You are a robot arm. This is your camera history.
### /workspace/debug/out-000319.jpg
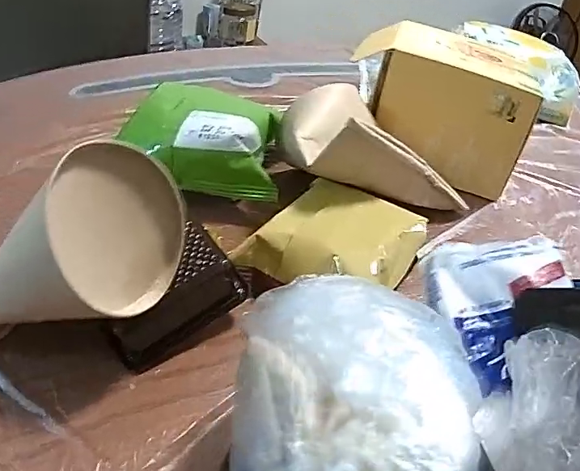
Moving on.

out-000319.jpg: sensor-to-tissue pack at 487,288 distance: 16.4 cm
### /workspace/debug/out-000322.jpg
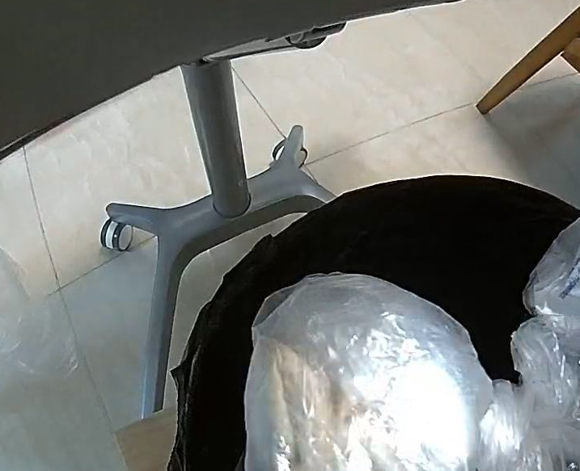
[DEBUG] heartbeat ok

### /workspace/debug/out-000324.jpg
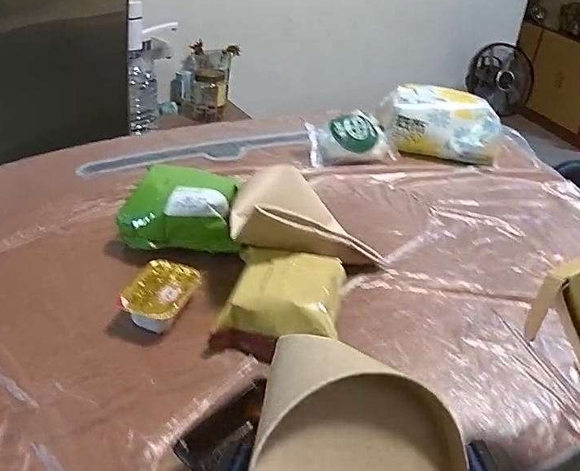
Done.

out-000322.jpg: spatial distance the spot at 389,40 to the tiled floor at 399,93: 23.6 cm
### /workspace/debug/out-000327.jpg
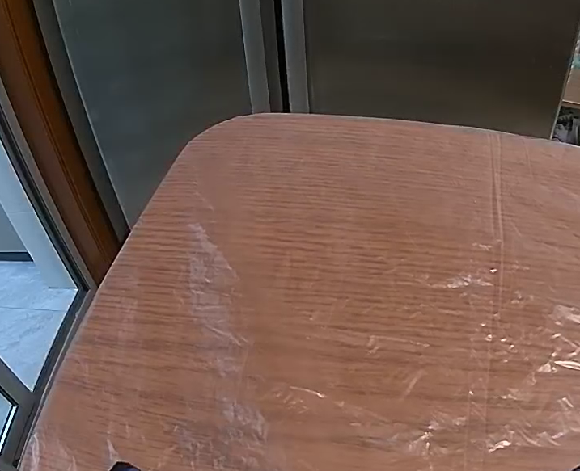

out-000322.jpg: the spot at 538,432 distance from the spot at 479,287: 13.5 cm
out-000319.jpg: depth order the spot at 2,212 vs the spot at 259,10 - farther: the spot at 259,10
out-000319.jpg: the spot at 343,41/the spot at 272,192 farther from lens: the spot at 343,41
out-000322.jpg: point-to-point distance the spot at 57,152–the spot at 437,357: 123.0 cm
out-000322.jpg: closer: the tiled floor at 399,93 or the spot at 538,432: the spot at 538,432
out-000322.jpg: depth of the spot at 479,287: 23.9 cm
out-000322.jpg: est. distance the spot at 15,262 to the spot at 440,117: 103.5 cm
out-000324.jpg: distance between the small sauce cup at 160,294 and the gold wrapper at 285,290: 7.0 cm
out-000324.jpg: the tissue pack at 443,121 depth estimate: 48.4 cm
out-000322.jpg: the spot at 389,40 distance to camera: 132.9 cm
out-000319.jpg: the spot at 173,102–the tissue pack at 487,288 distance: 17.3 cm
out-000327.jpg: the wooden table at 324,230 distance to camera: 16.8 cm
